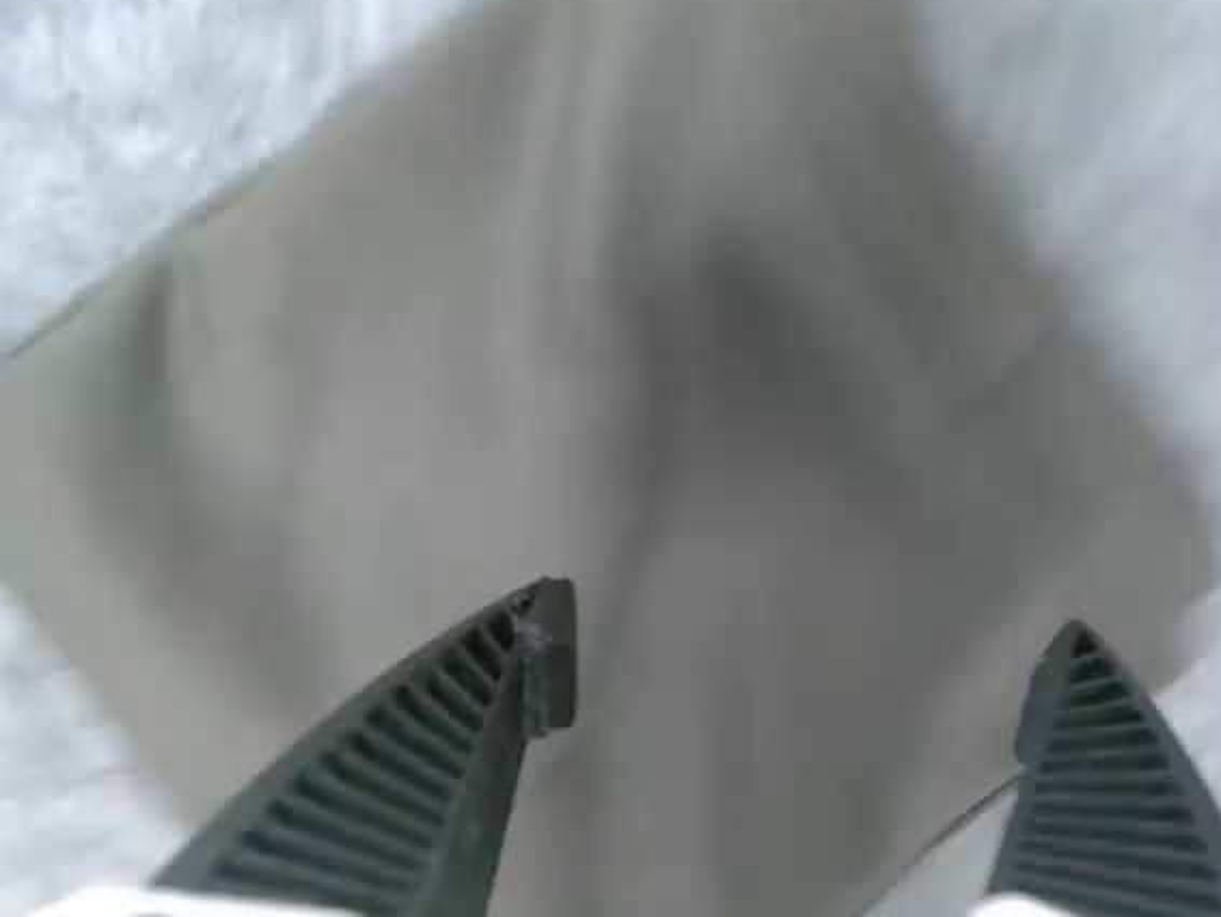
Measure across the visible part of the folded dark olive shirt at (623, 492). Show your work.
True span ≈ 18.2 cm
Edge pixels: (185, 809), (1012, 211)
Apparent span = √((1012 − 185)² + (809 − 211)²) = 1021 px
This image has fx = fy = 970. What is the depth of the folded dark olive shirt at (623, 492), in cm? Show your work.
Depth = focal length × true span / apparent span = 970 × 18.2 / 1021 = 17.3 cm
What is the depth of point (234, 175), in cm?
16.3
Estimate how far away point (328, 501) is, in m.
0.17
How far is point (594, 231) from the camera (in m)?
0.17
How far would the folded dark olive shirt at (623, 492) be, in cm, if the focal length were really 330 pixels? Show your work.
Depth = focal length × true span / apparent span = 330 × 18.2 / 1021 = 5.9 cm
